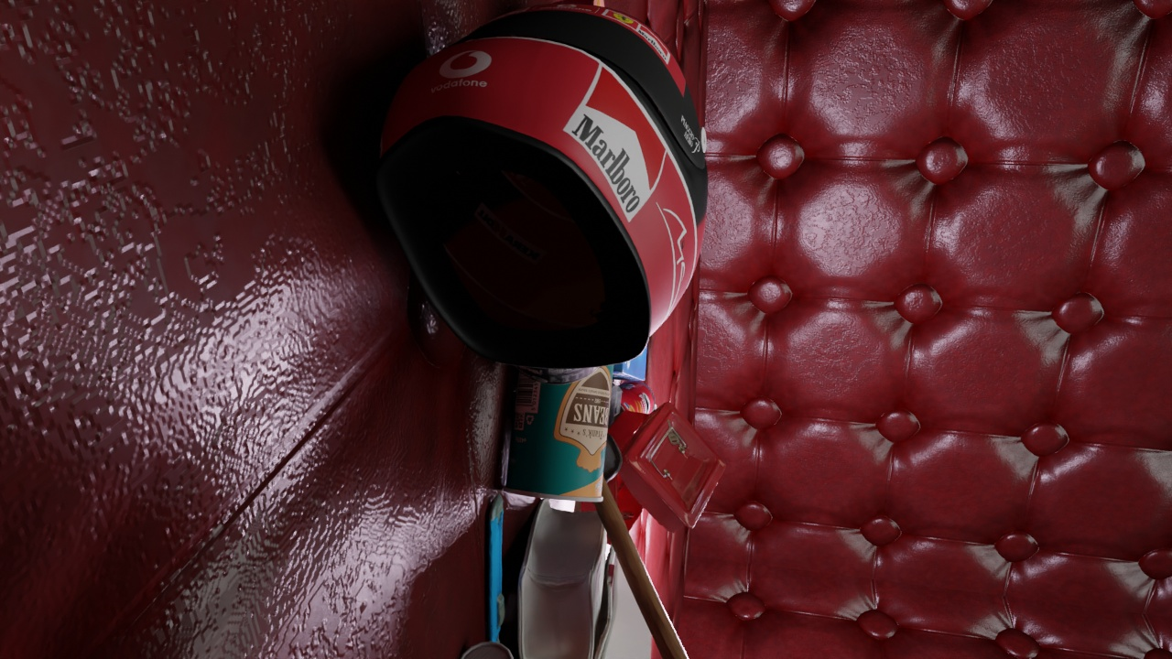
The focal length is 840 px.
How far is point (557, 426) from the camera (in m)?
0.79
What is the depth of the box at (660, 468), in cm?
109.8
